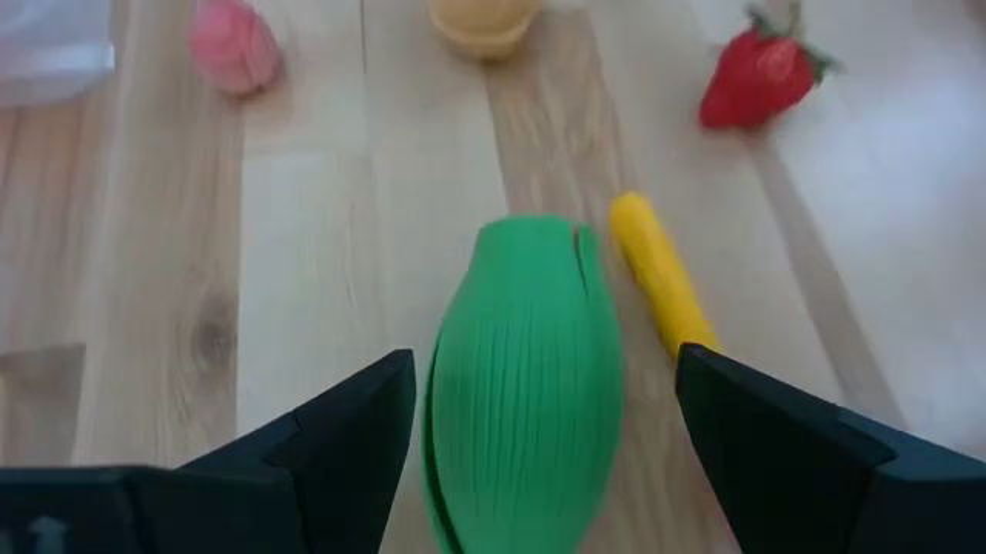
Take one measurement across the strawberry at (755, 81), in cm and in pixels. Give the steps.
True size ≈ 3.0 cm
Edge pixels: (718, 59), (794, 105)
Size in pixels = √((794 - 718)² + (105 - 59)²) = 89 px
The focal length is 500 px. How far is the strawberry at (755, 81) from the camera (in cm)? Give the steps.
Distance = focal length · true size / size in pixels = 500 · 3.0 / 89 = 16.9 cm
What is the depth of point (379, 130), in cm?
17.7
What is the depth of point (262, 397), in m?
0.143
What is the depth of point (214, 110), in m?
0.178
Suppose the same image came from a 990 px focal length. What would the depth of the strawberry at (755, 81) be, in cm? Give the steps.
Distance = focal length · true size / size in pixels = 990 · 3.0 / 89 = 33.4 cm
